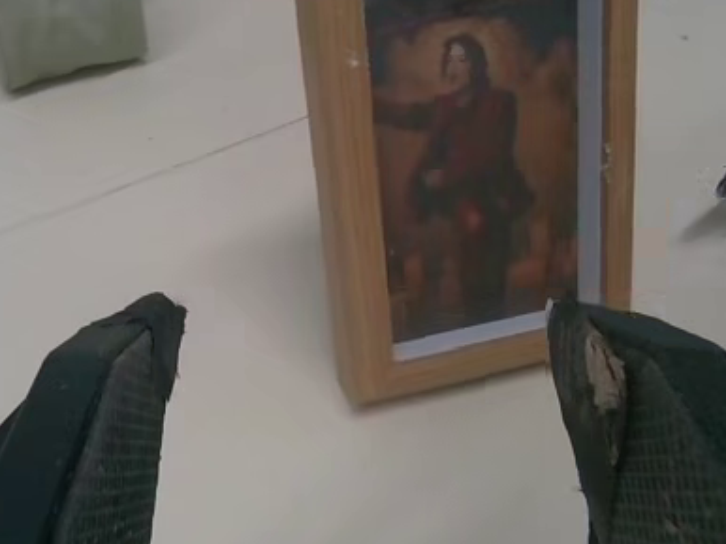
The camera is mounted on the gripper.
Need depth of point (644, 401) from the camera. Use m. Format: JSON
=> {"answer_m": 0.079}
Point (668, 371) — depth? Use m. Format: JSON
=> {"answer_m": 0.076}
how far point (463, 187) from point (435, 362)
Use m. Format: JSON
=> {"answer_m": 0.063}
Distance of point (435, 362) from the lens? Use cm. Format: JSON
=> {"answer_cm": 26.7}
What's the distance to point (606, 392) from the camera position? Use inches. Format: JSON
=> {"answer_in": 3.4}
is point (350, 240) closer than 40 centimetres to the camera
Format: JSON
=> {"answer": true}
